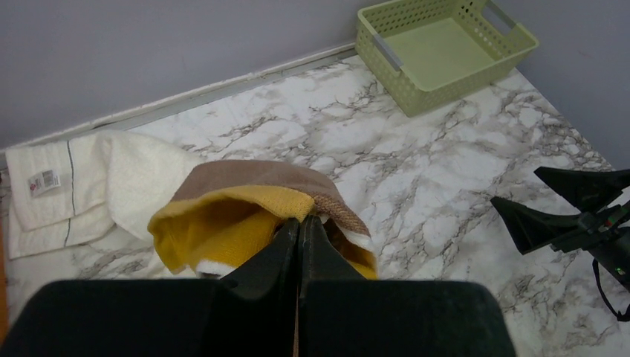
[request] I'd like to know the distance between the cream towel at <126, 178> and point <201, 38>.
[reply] Best guess: 9.3 in.
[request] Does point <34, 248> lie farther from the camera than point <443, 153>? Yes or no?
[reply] no
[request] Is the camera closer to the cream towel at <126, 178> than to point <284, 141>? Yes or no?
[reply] yes
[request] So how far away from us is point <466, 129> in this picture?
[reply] Roughly 23.4 in.
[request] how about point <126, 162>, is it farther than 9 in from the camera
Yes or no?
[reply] yes
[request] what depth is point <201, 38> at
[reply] It's roughly 19.1 in from the lens.
